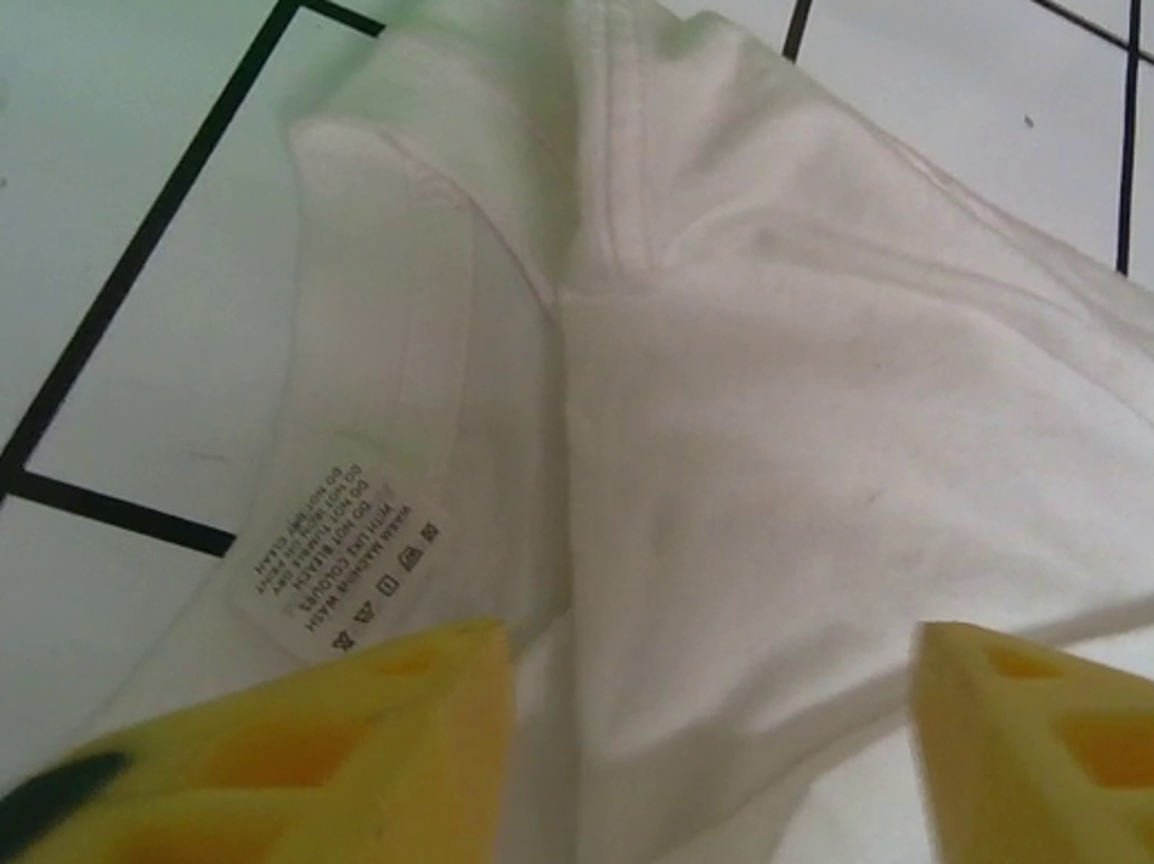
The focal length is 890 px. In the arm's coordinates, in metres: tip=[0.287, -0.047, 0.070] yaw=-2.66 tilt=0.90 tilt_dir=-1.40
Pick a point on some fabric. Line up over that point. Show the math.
Fabric: at (724, 402)
Where the gripper would land: (574, 673)
Error right in the image: about 0.027 m
Error up in the image: about 0.050 m
Image right, in the arm's axes = (cos(yaw), sin(yaw)) = (cos(-2.66), sin(-2.66)) = (-0.886, -0.463)
Image up, in the arm's axes = (-sin(yaw), cos(yaw)) = (0.463, -0.886)
Move = error right * image right + error up * image up = 0.027 * (-0.886, -0.463) + 0.050 * (0.463, -0.886) = (-0.001, -0.057) m
Target = tip + move = (0.287, -0.047) + (-0.001, -0.057) = (0.286, -0.104) m
Length of the move = sqrt((-0.001)^2 + (-0.057)^2) = 0.057 m
Lined up before the move (within 0.02 m)? 0.057 >= 0.02, so no
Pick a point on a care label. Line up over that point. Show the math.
Care label: at (344, 550)
Where the gripper would land: (574, 673)
Error right in the image: about -0.038 m
Error up in the image: about 0.019 m
Image right, in the arm's axes = (cos(yaw), sin(yaw)) = (cos(-2.66), sin(-2.66)) = (-0.886, -0.463)
Image up, in the arm's axes = (-sin(yaw), cos(yaw)) = (0.463, -0.886)
Move = error right * image right + error up * image up = -0.038 * (-0.886, -0.463) + 0.019 * (0.463, -0.886) = (0.042, 0.001) m
Target = tip + move = (0.287, -0.047) + (0.042, 0.001) = (0.329, -0.046) m
Length of the move = sqrt(0.042^2 + 0.001^2) = 0.042 m
Lined up before the move (within 0.02 m)? 0.042 >= 0.02, so no
